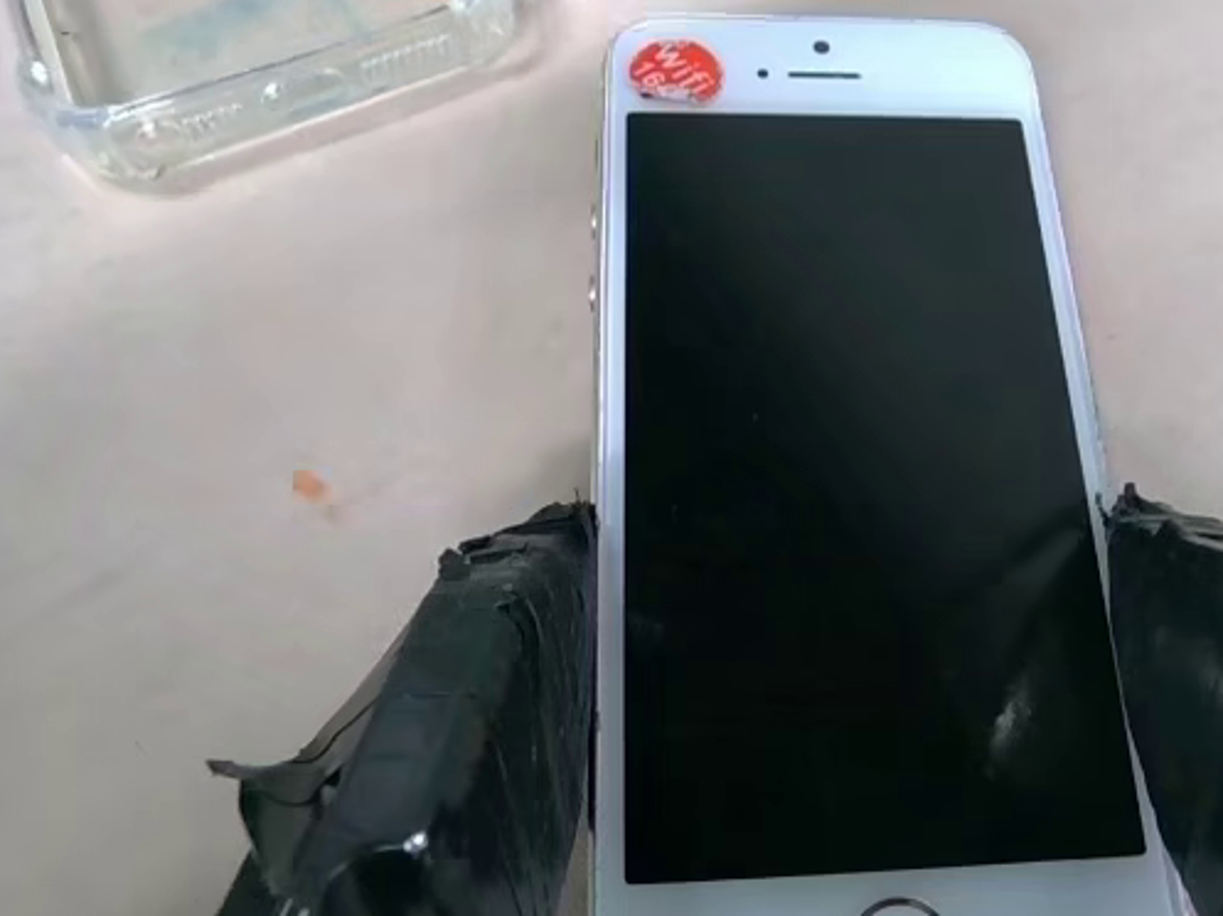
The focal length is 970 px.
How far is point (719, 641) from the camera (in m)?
0.095
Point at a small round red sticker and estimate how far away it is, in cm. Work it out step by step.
Position in the image: (675, 70)
Opposite edges: (631, 71), (722, 71)
Span in pixels = 722 - 631 = 91 px
Physical span ~ 1.1 cm
Depth = focal length * physical span / span in pixels = 970 * 1.1 / 91 = 11.7 cm
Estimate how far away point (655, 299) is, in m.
0.108
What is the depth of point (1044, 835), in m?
0.089
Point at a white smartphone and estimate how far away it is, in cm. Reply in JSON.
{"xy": [877, 840], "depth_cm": 8.8}
